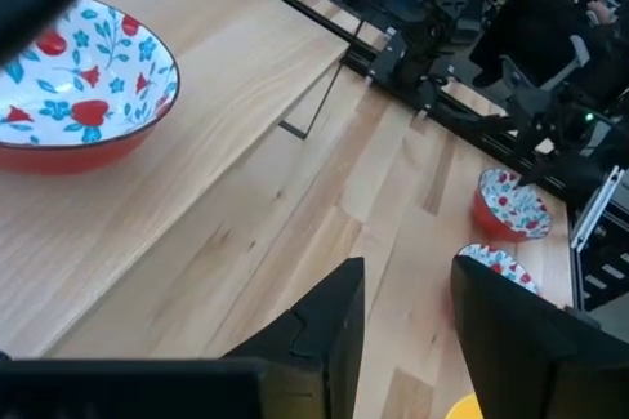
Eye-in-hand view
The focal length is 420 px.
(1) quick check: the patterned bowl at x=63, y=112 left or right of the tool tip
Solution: Left
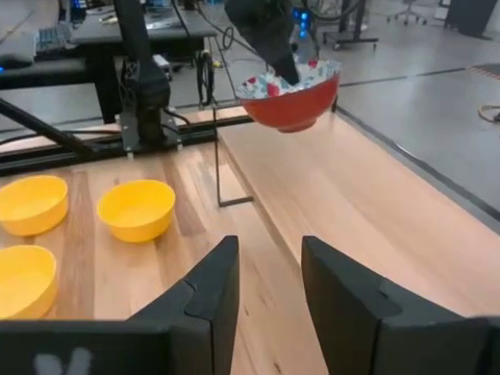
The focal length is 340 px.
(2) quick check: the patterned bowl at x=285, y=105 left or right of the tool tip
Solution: Right
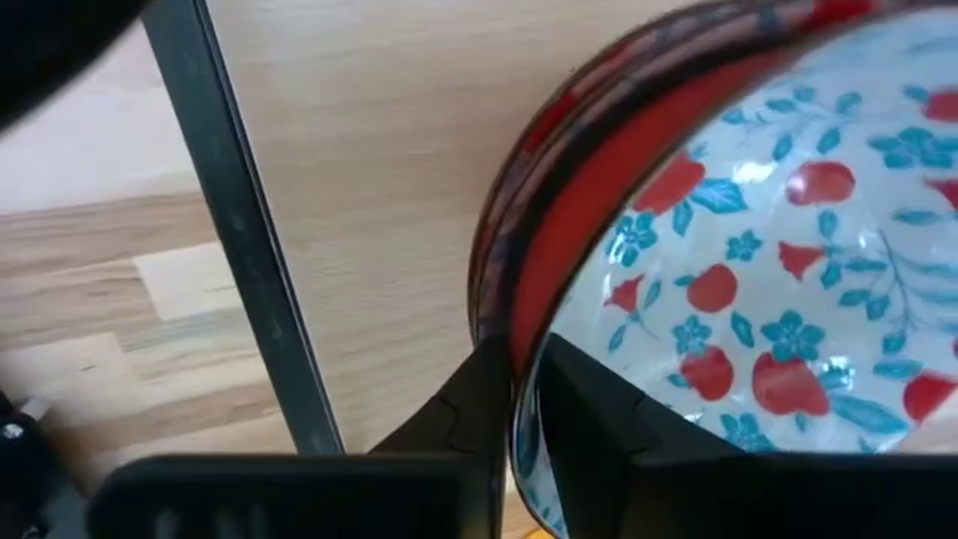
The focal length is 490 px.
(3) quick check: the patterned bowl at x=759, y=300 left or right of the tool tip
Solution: Right
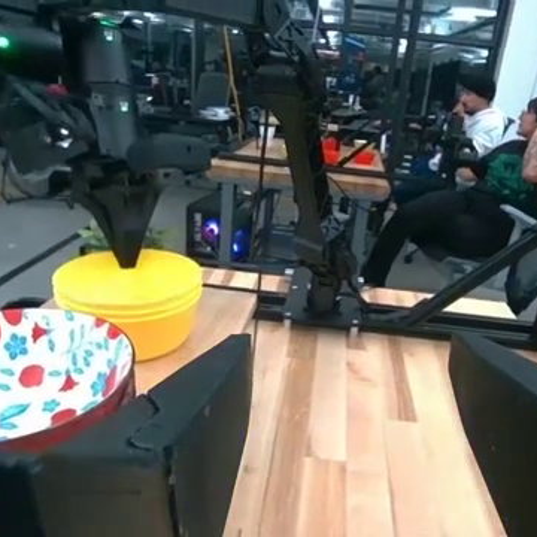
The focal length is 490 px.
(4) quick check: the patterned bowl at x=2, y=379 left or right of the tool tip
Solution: Left
